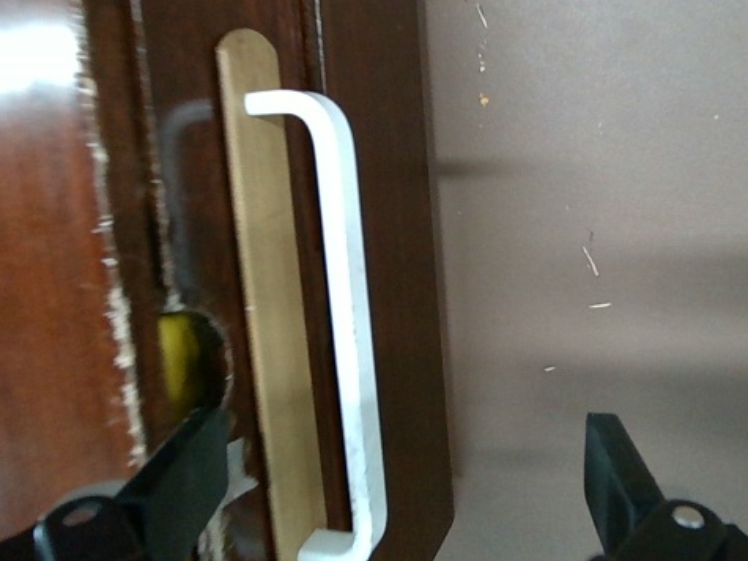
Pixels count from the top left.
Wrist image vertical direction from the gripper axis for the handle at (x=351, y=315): up
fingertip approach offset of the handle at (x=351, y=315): 30 millimeters
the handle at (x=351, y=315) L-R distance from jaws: left 19 millimeters
